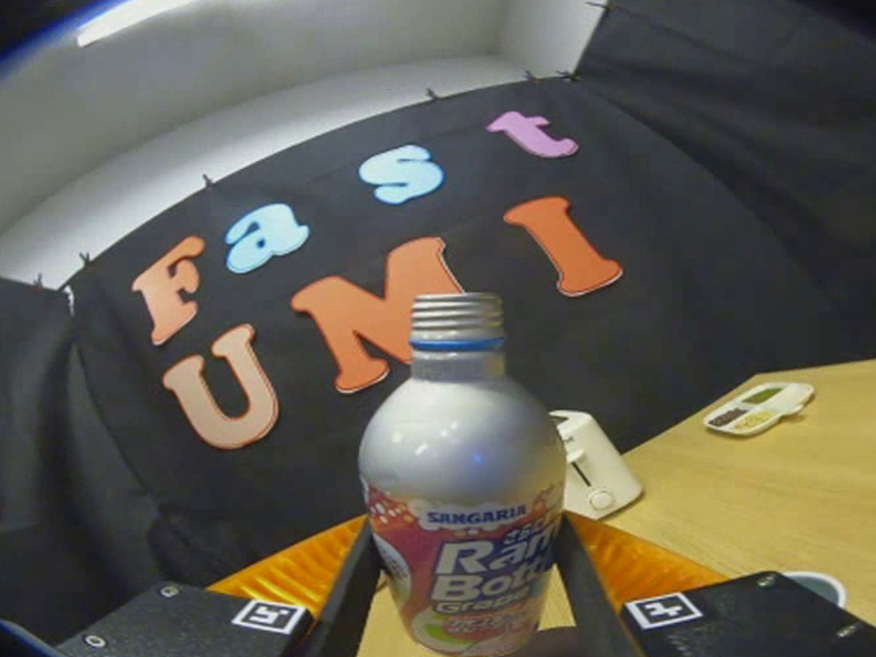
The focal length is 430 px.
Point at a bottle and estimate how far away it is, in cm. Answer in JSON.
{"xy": [461, 445], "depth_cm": 10.3}
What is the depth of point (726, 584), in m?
0.071
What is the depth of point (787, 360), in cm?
74.4
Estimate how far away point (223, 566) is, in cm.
85.7
